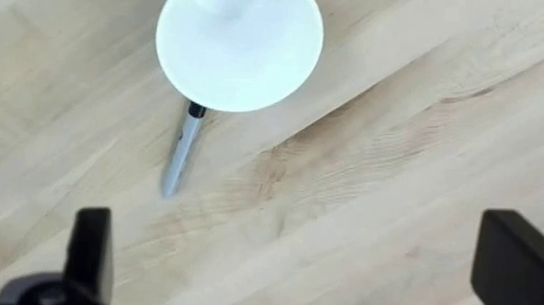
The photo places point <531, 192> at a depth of 58.9 centimetres.
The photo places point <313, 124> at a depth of 52.7 centimetres.
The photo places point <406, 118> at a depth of 53.3 centimetres.
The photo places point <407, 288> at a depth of 64.7 centimetres.
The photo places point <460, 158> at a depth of 56.1 centimetres.
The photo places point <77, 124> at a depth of 50.6 centimetres.
